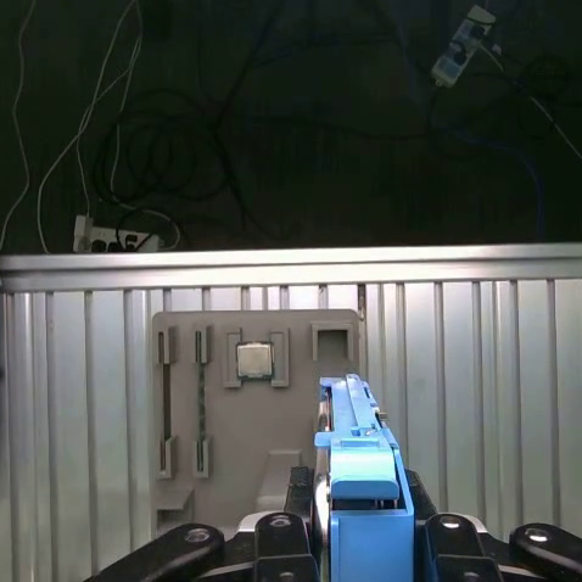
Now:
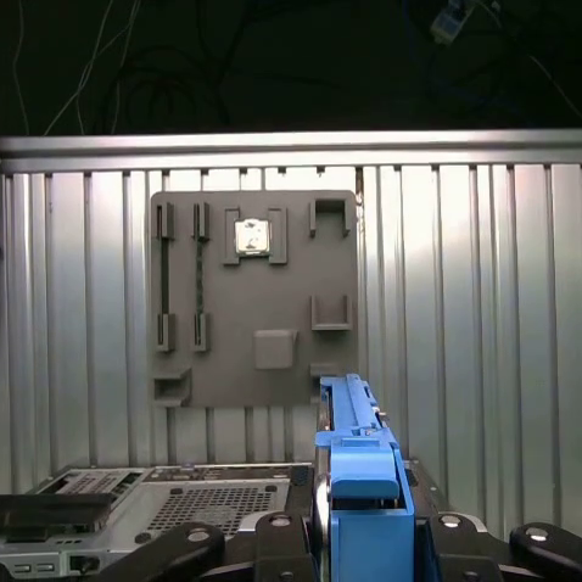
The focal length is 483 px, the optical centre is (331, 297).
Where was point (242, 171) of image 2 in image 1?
[244, 289]
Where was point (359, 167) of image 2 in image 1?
[362, 284]
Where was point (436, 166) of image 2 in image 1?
[439, 282]
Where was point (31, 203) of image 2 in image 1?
[32, 322]
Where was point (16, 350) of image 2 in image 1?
[18, 470]
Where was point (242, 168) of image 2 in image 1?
[244, 286]
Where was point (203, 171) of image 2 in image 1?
[205, 288]
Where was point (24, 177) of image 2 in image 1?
[26, 295]
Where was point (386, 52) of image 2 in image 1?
[387, 96]
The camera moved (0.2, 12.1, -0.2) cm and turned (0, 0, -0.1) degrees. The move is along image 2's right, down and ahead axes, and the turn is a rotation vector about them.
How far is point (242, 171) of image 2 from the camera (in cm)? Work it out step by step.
Match in image 1: (244, 289)
Lens distortion: small
Corrected for the turn = (244, 289) rotated by (0, 0, 0.1) degrees = (244, 289)
Shift in y = 289 - 171 = 118 px
Pixels from centre = 289 - 297 = -8 px
Depth = (focal length · move down - pixels from centre · move ahead) / shift = (483 · 12.1 - (-8) · (-0.2)) / 118 = (5844.3 - 1.6) / 118 = 5842.7 / 118 = 49.5 cm
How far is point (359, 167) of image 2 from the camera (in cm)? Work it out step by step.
Match in image 1: (362, 284)
Lens distortion: small
Corrected for the turn = (362, 284) rotated by (0, 0, 0.1) degrees = (362, 284)
Shift in y = 284 - 167 = 117 px
Pixels from centre = 284 - 297 = -13 px
Depth = (focal length · move down - pixels from centre · move ahead) / shift = (483 · 12.1 - (-13) · (-0.2)) / 117 = (5844.3 - 2.6) / 117 = 5841.7 / 117 = 49.9 cm
